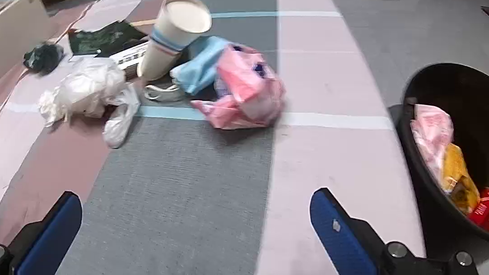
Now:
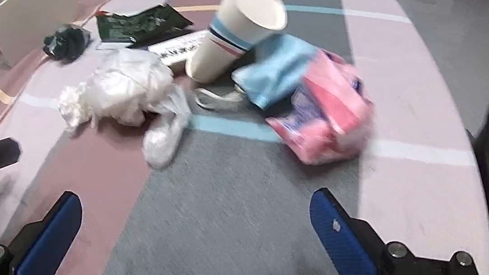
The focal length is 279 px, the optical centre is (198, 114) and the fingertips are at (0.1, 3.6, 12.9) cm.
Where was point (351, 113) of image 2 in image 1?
[250, 87]
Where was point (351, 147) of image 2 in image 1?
[263, 118]
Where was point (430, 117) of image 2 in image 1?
[347, 92]
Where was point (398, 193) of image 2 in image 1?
[308, 153]
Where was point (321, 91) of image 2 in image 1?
[227, 74]
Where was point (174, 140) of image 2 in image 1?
[127, 124]
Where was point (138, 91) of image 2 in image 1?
[98, 88]
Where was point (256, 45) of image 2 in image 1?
[187, 47]
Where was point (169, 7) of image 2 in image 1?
[125, 22]
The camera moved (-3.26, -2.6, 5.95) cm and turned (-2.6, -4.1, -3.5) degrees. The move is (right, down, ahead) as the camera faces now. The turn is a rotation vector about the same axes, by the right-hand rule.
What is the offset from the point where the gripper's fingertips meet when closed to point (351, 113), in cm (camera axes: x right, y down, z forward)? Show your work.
In image 1: (250, 87)
Lens distortion: too large to triangulate
Estimated depth ≈ 14.3 cm
Right of the camera ≈ 8.8 cm
Down from the camera ≈ -0.1 cm
Offset = (right, down, depth) - fingertips = (8.8, -0.1, 14.3) - (0.1, 3.6, 12.9) = (8.7, -3.7, 1.4) cm
Between the fingers? no
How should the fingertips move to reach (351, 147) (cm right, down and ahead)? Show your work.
In image 1: (263, 118)
Lens distortion: too large to triangulate
Estimated depth ≈ 16.4 cm
Right of the camera ≈ 10.1 cm
Down from the camera ≈ 2.2 cm
Offset = (right, down, depth) - fingertips = (10.1, 2.2, 16.4) - (0.1, 3.6, 12.9) = (10.0, -1.4, 3.5) cm
Between the fingers? no
